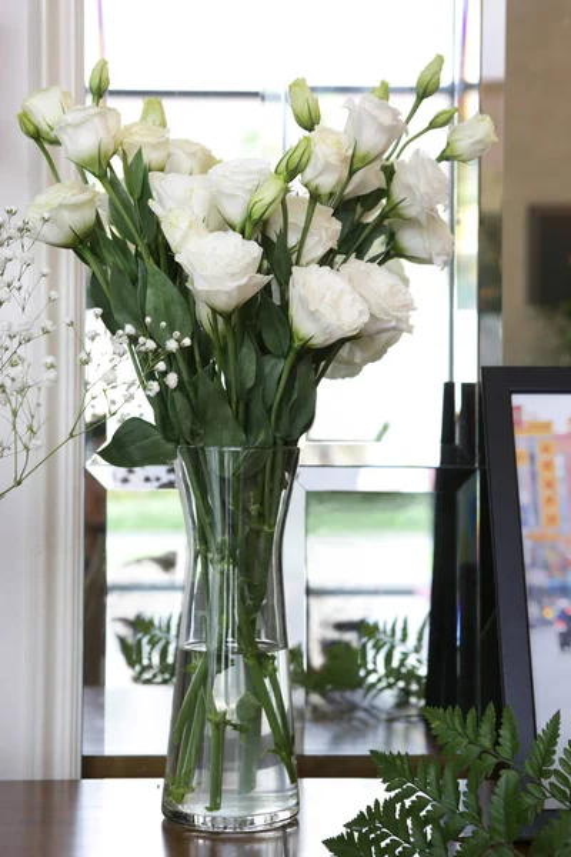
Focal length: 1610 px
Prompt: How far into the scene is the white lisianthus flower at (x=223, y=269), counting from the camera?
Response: about 1.048 m

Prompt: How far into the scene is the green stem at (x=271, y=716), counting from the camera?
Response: about 1.139 m

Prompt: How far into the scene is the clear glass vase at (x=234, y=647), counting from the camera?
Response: about 1.129 m

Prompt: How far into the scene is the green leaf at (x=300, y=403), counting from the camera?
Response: about 1.142 m

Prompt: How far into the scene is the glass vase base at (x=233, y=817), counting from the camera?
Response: about 1.128 m

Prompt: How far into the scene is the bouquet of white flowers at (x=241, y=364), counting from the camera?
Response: about 1.126 m

